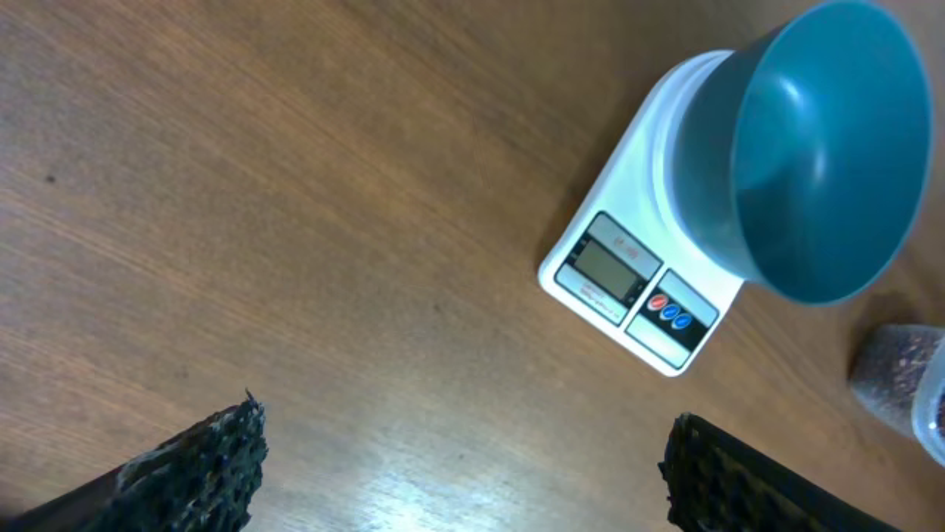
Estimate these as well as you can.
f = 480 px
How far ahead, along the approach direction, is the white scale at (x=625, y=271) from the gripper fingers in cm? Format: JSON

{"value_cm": 22.1}

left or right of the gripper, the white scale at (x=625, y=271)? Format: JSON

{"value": "right"}

